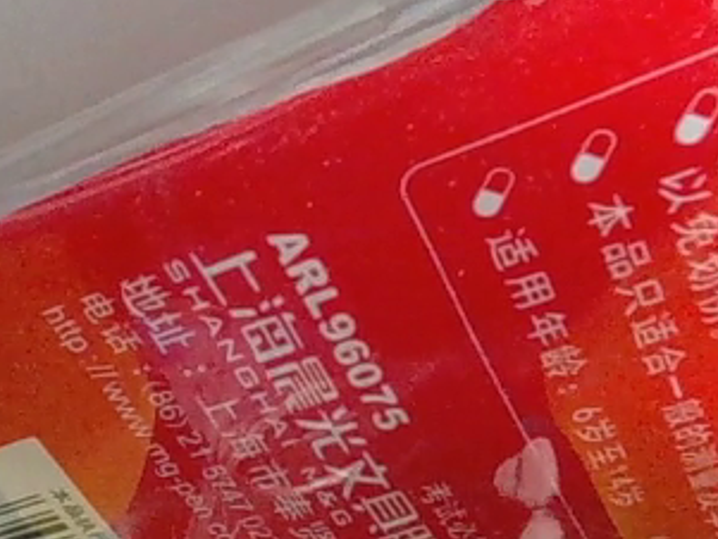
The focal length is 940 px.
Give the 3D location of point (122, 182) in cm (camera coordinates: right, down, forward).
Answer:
(-1.7, -0.6, 6.7)

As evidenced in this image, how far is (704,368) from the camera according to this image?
80mm

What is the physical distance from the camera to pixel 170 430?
0.258ft

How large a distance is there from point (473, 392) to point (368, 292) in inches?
0.54

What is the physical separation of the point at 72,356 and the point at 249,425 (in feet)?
0.052

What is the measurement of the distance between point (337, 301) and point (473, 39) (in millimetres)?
22

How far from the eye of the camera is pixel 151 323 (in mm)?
73

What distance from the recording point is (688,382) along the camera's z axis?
3.19 inches

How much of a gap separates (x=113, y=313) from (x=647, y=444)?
4.8cm

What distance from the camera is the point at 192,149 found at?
6.6 cm

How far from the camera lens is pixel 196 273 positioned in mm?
71

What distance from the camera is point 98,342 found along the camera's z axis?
0.074m

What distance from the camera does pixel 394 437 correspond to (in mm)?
81

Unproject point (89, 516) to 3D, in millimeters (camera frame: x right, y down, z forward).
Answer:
(-24, 22, 83)

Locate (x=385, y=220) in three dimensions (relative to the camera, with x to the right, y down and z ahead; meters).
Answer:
(0.002, -0.004, 0.070)

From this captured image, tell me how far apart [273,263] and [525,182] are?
2.0cm

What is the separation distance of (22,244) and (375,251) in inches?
1.04

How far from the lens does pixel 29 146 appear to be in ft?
0.273
